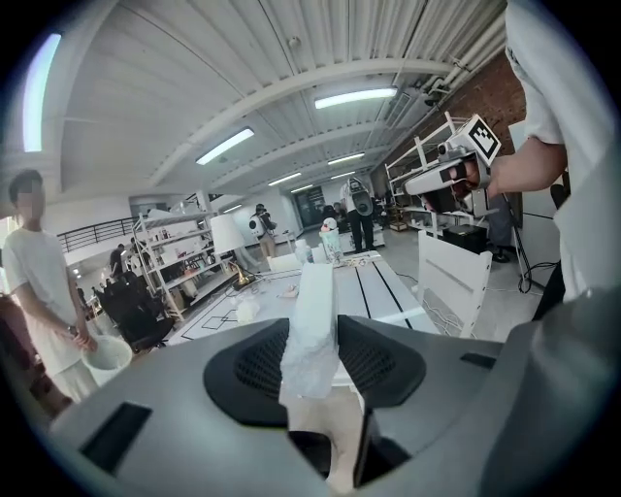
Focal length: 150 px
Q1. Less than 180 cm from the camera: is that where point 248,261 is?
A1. No

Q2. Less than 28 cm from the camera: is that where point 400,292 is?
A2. No

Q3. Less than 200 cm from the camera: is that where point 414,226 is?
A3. No

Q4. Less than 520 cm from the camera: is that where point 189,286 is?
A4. Yes

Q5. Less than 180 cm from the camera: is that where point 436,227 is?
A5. No

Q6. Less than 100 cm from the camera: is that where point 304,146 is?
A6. No

